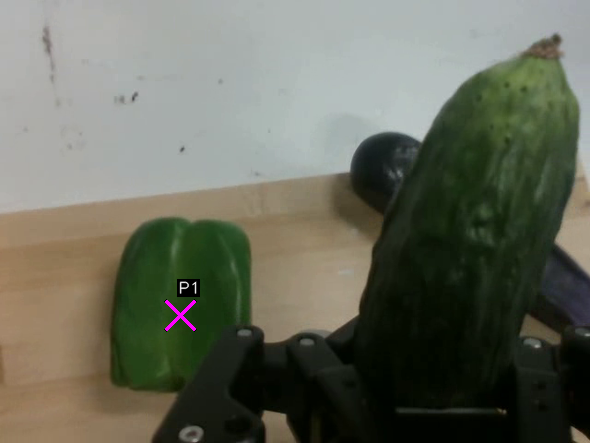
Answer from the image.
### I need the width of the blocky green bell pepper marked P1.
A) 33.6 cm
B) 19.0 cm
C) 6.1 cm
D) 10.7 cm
C

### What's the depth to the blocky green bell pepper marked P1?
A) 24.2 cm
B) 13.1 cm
A

